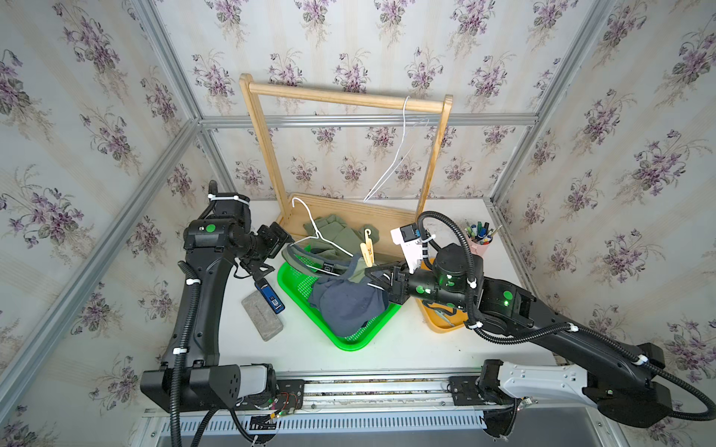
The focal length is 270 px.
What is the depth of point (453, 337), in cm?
84.9
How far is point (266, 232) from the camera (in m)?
0.638
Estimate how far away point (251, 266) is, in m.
0.633
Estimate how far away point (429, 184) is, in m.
0.824
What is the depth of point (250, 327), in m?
0.861
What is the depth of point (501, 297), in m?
0.443
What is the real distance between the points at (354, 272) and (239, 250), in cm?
24.2
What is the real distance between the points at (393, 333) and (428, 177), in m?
0.500
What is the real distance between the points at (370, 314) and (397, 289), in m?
0.338
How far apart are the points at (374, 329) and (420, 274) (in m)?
0.333
